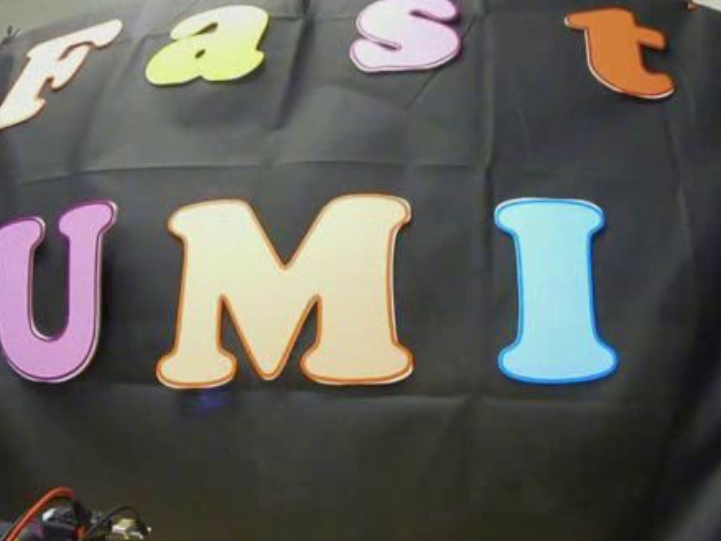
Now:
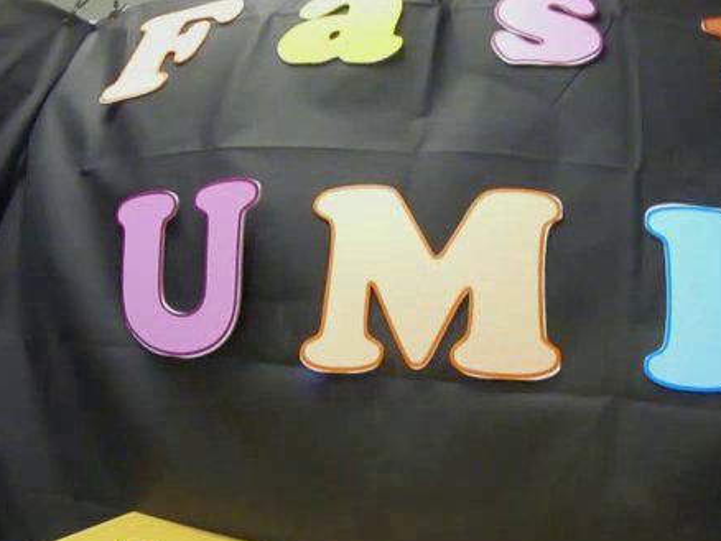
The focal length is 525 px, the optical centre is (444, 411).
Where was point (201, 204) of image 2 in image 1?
[64, 229]
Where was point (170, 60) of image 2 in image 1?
[48, 86]
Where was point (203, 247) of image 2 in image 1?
[65, 271]
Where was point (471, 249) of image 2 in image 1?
[319, 256]
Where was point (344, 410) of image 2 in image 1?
[206, 425]
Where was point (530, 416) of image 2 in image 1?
[387, 420]
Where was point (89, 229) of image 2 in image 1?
out of view
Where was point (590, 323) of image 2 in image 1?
[441, 322]
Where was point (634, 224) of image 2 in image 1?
[484, 221]
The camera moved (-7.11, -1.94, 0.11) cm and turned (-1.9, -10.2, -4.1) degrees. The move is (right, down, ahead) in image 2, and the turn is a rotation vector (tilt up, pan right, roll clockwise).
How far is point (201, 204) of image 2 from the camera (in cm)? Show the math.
In image 1: (64, 229)
Lens distortion: too large to triangulate
Depth by eye ≈ 72.3 cm
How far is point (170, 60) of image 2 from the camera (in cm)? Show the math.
In image 1: (48, 86)
Lens distortion: too large to triangulate
Depth by eye ≈ 72.4 cm
